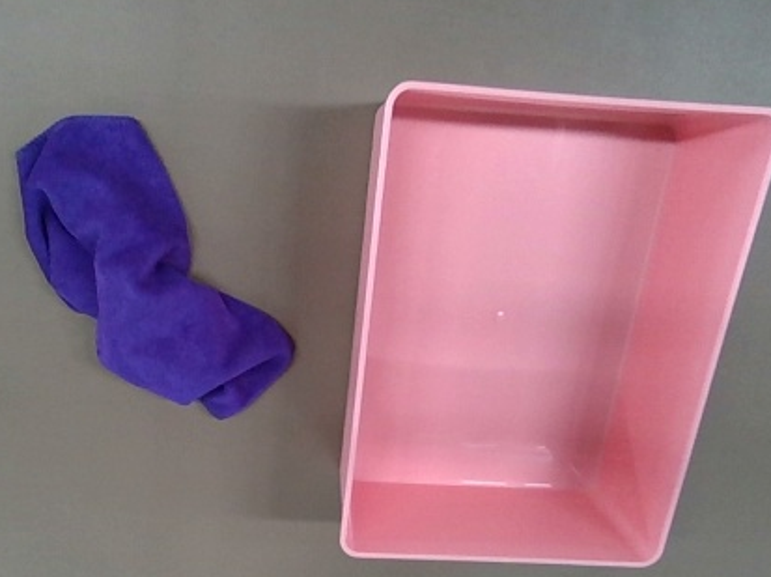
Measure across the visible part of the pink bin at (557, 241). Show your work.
True span ≈ 24.4 cm
Edge pixels: (356, 312), (719, 347)
Apparent span = √((719 - 356)² + (347 - 312)²) = 365 px
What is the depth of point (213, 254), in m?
0.548
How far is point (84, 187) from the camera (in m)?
0.500
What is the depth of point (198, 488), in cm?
61.6
